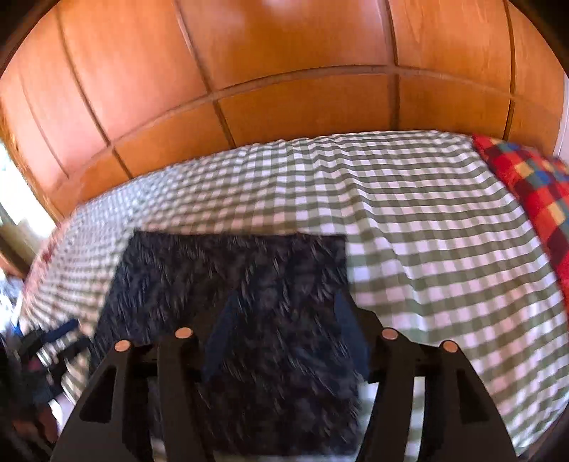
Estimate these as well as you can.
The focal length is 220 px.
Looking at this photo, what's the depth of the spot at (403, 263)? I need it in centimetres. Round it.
About 21 centimetres.
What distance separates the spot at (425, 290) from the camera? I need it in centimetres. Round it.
About 19 centimetres.
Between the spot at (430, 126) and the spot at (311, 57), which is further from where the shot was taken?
The spot at (430, 126).
